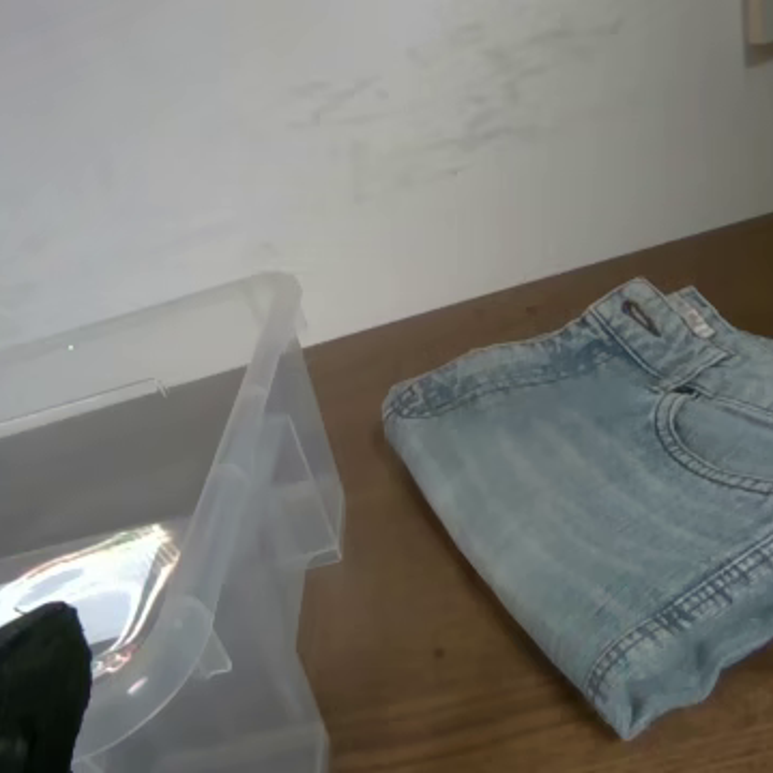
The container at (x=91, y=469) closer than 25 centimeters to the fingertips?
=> No.
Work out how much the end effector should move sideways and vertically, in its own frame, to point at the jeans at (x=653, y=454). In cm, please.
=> Right: 11.2 centimeters, down: 9.8 centimeters.
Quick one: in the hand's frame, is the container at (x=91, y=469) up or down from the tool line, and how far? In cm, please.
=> Down: 15.8 centimeters.
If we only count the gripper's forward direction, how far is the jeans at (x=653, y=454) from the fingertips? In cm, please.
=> Around 21.9 centimeters.
